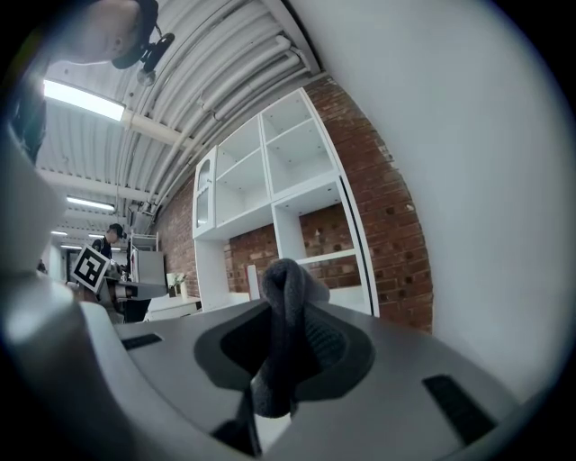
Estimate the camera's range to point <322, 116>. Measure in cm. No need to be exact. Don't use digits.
Eighty-four centimetres.
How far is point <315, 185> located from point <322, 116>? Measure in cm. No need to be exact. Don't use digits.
Eighty-two centimetres.
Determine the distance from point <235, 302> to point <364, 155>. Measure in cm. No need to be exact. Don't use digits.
One hundred thirty-three centimetres.
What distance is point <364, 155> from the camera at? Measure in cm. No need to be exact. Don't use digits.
Sixty-eight centimetres.
